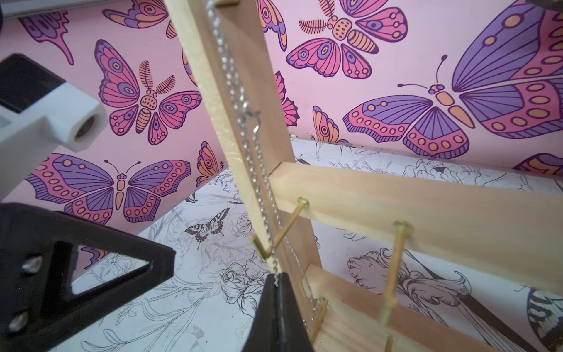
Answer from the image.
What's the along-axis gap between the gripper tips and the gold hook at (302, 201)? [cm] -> Roughly 1.4 centimetres
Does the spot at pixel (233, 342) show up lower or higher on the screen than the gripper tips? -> Lower
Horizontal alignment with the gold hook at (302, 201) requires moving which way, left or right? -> Right
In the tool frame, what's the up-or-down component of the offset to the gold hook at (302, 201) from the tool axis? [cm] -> Up by 3.6 centimetres
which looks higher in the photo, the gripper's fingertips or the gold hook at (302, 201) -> The gold hook at (302, 201)
